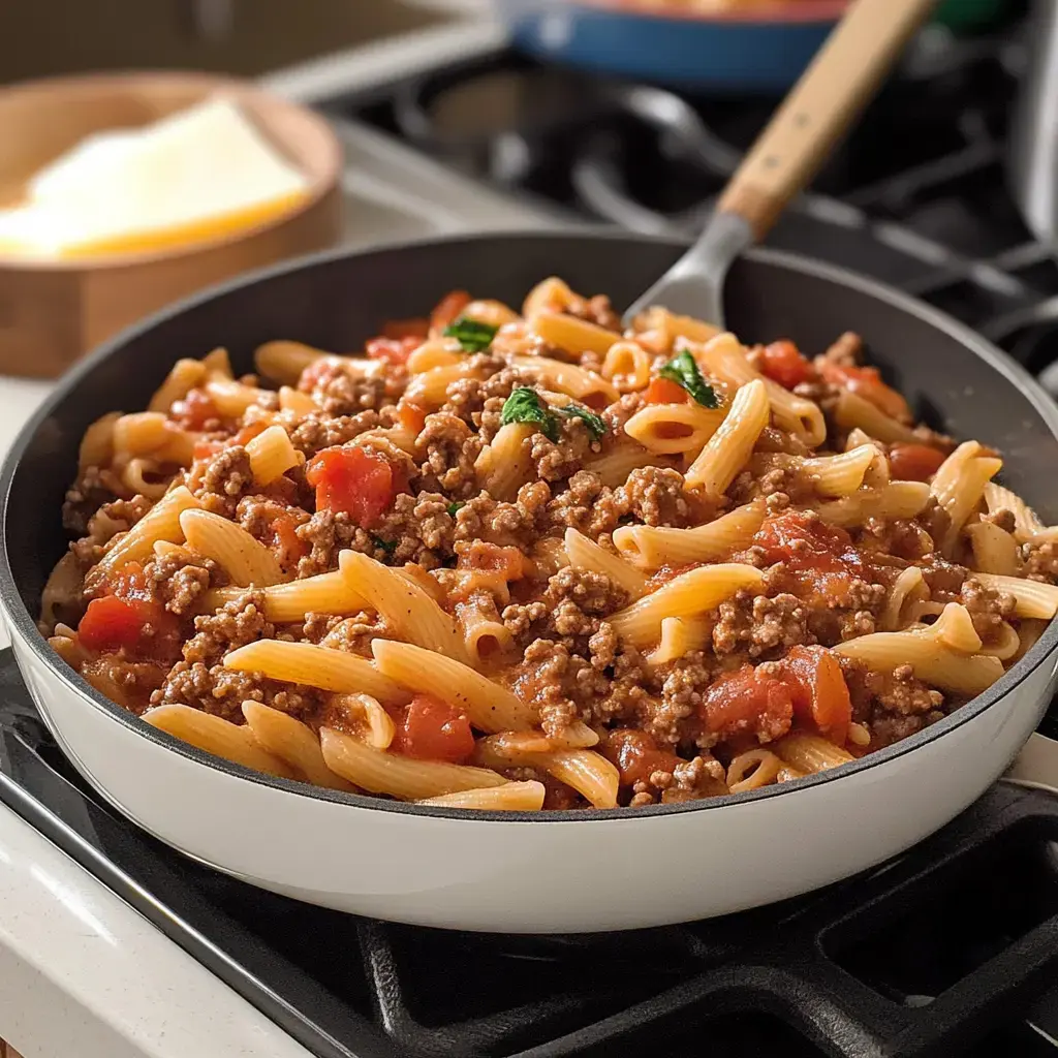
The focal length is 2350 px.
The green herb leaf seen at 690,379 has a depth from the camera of 0.704 m.
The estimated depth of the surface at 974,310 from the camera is 0.932 m.
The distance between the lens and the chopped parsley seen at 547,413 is 0.688 m.
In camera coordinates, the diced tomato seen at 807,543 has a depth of 0.669 m.
